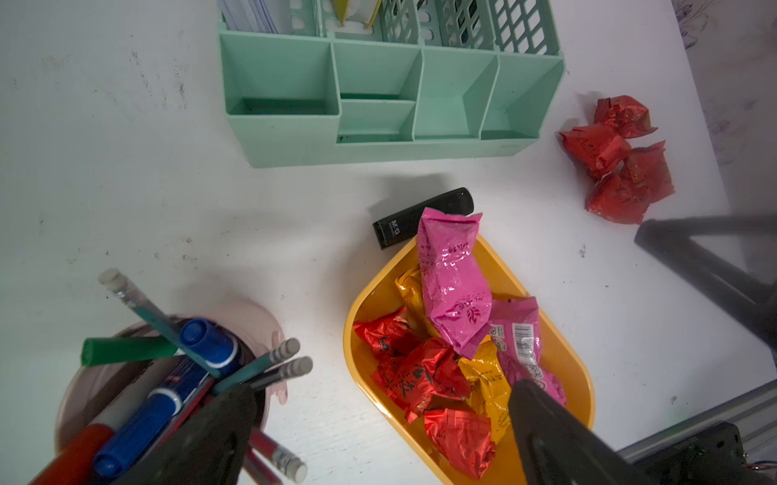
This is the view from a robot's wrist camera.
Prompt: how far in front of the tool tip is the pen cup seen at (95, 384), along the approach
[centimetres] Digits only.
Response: 3.5

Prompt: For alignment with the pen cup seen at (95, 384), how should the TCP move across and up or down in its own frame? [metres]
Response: 0.156 left, 0.044 down

